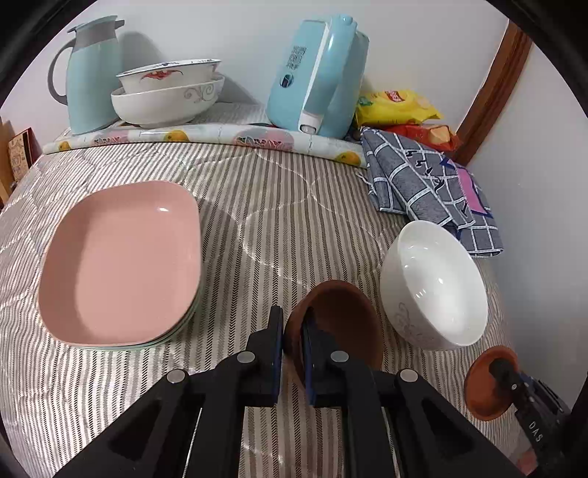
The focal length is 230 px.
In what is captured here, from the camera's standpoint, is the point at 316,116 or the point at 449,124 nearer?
the point at 316,116

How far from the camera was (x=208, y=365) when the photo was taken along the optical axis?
0.453 ft

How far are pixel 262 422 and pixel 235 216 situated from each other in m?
0.183

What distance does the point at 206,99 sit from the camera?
25.4 cm

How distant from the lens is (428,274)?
7.88 inches

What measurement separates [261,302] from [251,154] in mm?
206

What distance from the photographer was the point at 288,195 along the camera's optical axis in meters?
0.247

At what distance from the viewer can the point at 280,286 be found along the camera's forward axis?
185mm

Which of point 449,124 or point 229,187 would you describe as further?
point 449,124

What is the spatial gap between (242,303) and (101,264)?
130 mm

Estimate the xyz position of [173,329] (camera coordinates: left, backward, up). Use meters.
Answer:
(0.067, -0.113, -0.043)

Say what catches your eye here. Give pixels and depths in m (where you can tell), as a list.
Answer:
- small round brown clay-coloured dish (342, 324): 0.134 m
- light blue electric kettle (320, 74): 0.195 m
- pale blue thermos jug (92, 74)
- pink rounded-rectangular shallow plate (121, 257): 0.151 m
- fruit-printed mat (206, 136): 0.259 m
- folded grey checked towel (423, 188): 0.218 m

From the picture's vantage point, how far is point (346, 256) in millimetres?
218

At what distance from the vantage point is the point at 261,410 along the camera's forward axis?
12.9cm

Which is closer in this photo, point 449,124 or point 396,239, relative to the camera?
point 396,239

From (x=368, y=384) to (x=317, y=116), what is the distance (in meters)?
0.321

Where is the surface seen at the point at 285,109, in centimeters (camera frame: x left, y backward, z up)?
(0.7, -28.9, 21.9)

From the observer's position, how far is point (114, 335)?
118 millimetres
